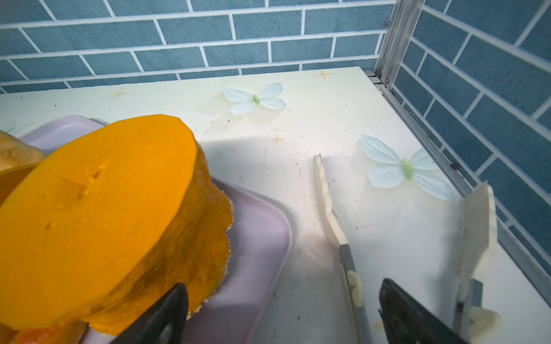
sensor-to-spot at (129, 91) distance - 35.1 cm.
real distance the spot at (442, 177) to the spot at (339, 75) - 24.7 cm.
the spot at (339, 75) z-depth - 36.9 cm.
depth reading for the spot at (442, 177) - 21.8 cm.
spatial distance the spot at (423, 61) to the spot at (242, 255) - 40.7 cm.
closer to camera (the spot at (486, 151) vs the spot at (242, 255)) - The spot at (242, 255).
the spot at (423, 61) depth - 33.1 cm.
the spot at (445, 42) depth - 28.8 cm.
